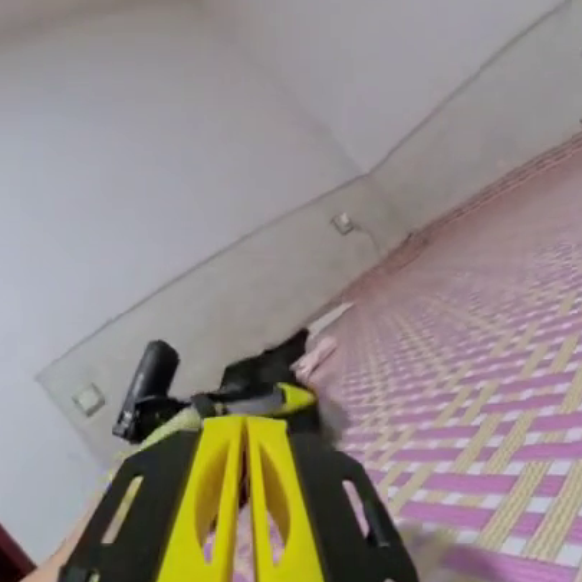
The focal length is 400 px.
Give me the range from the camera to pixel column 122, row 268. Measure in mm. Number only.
1696
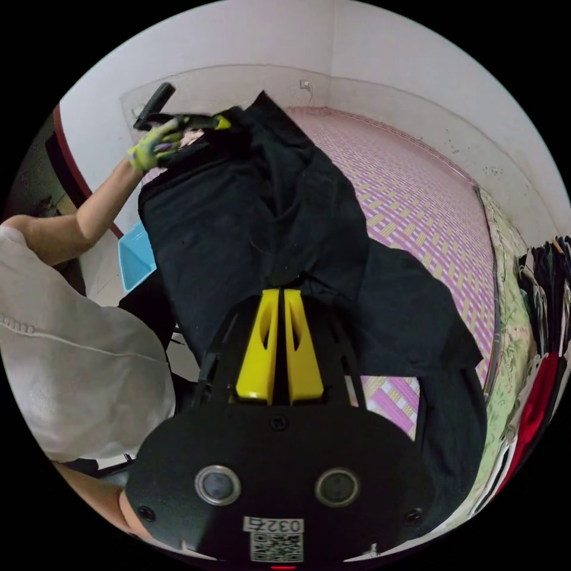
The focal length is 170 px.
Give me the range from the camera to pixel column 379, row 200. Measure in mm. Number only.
325
